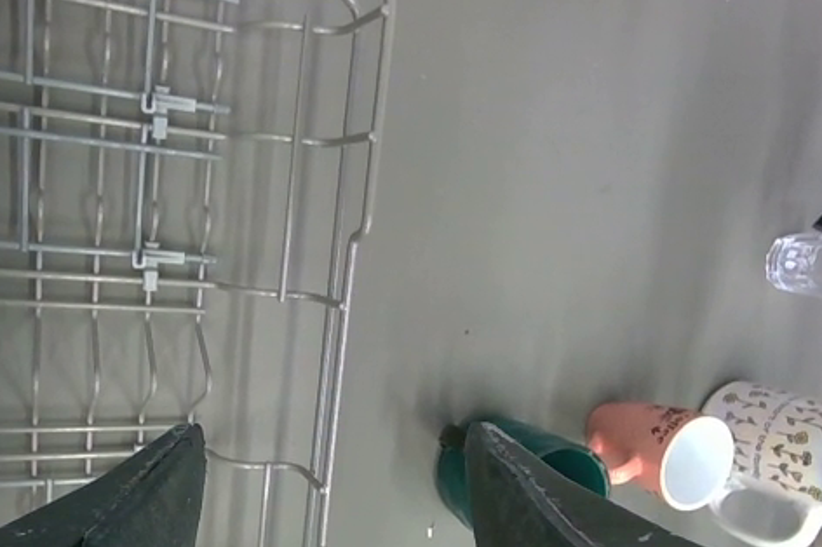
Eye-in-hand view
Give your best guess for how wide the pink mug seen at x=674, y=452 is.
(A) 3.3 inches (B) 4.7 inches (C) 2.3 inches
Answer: (C)
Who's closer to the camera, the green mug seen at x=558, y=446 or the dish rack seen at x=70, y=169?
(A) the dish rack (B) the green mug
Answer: (A)
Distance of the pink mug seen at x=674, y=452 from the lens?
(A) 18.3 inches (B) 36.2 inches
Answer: (A)
